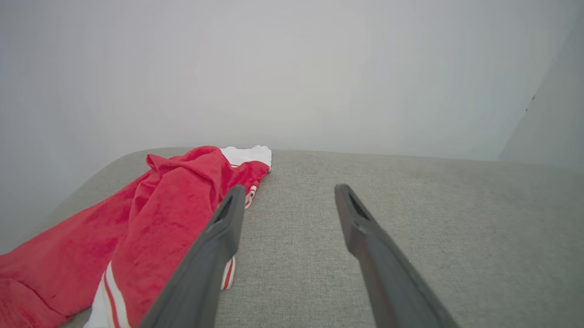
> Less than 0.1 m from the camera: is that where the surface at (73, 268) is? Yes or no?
No.
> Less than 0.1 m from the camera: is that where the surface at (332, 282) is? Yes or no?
No.
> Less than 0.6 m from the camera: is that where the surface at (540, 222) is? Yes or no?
Yes.
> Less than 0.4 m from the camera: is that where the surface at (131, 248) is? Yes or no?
Yes.
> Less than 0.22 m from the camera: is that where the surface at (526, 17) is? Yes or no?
No.
